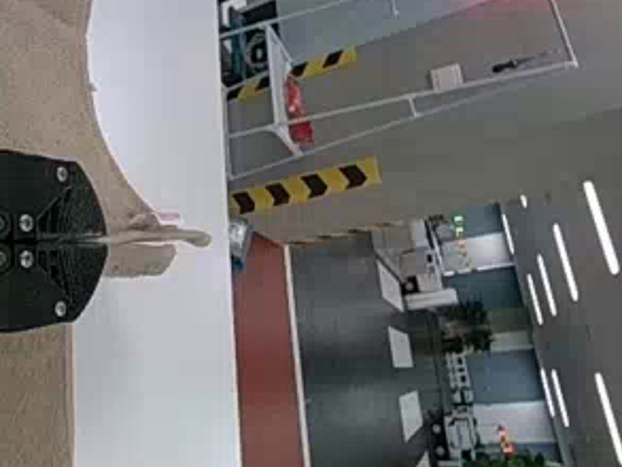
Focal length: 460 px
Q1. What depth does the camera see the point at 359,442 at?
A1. 408.2 cm or so.

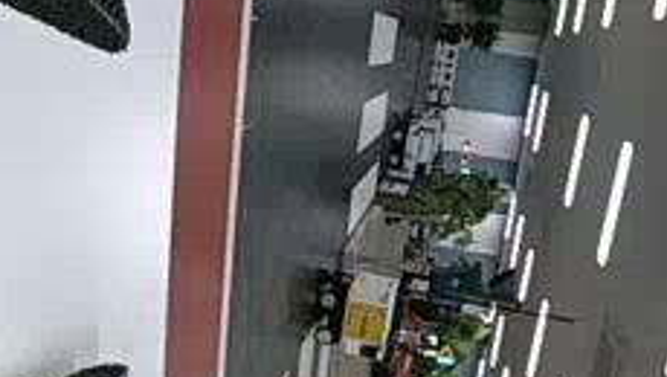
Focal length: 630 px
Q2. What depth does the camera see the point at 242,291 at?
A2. 363.8 cm or so.

